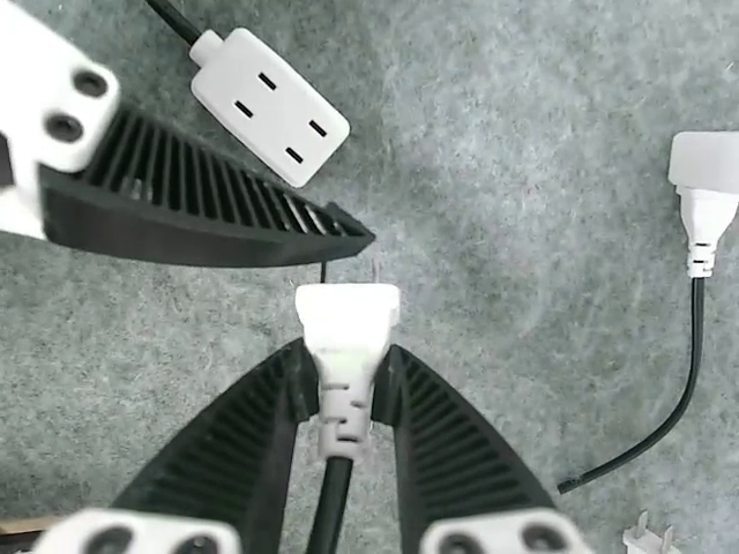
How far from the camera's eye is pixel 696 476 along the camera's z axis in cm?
26.0

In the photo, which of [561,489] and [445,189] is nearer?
[445,189]

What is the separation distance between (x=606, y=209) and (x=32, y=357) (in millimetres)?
241

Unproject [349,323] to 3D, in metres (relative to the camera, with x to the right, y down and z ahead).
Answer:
(-0.008, 0.011, 0.122)

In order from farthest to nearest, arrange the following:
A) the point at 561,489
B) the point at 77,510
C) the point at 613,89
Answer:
the point at 561,489 > the point at 77,510 > the point at 613,89

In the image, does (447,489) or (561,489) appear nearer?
(447,489)

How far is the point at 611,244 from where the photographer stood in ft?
0.731

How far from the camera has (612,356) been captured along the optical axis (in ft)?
0.775

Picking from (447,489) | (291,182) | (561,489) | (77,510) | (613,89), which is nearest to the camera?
(447,489)

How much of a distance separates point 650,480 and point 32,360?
28.4 cm

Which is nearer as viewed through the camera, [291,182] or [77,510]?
[291,182]

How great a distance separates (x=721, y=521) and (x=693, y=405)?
0.075m

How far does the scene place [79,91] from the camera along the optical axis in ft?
0.297

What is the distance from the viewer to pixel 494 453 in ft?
0.304

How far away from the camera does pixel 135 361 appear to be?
214 millimetres

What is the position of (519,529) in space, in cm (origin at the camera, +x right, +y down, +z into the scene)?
(2.0, 3.6, 7.5)

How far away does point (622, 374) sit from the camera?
239 mm

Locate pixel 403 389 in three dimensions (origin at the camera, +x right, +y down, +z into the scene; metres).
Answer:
(0.005, 0.024, 0.113)

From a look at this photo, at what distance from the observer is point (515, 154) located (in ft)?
0.681

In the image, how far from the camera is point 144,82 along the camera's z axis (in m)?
0.187

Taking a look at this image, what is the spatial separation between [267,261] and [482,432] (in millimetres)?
58

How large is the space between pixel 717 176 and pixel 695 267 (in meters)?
0.045

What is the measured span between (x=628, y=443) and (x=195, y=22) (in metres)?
0.258
